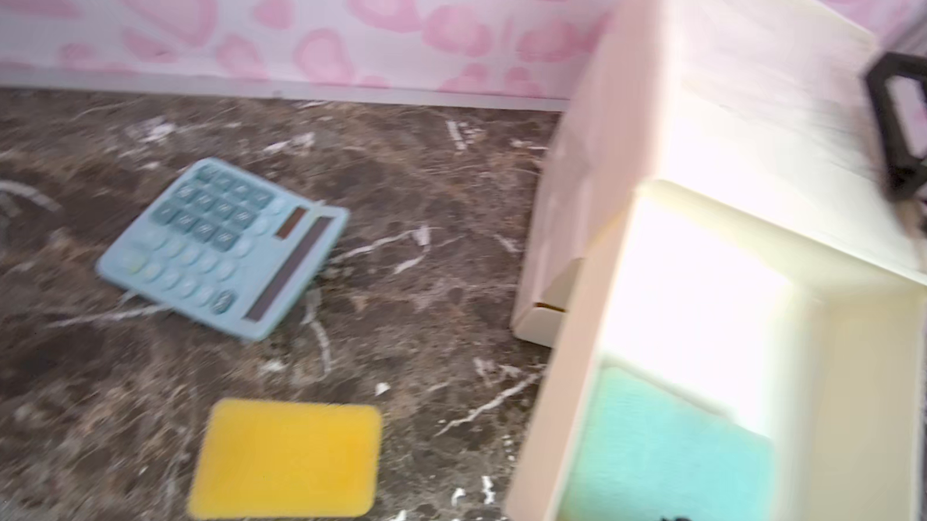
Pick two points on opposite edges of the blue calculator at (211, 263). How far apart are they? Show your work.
True span: about 12.2 cm
Edge pixels: (189, 315), (251, 175)
Span in pixels = sqrt((251 - 189)^2 + (315 - 175)^2) = 153 px
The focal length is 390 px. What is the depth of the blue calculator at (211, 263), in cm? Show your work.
Distance = focal length * true span / span in pixels = 390 * 12.2 / 153 = 31.1 cm
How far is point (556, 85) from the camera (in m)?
0.514
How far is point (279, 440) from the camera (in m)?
0.266
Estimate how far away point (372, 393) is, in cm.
32.0
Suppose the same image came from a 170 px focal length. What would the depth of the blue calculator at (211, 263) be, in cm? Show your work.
Distance = focal length * true span / span in pixels = 170 * 12.2 / 153 = 13.6 cm
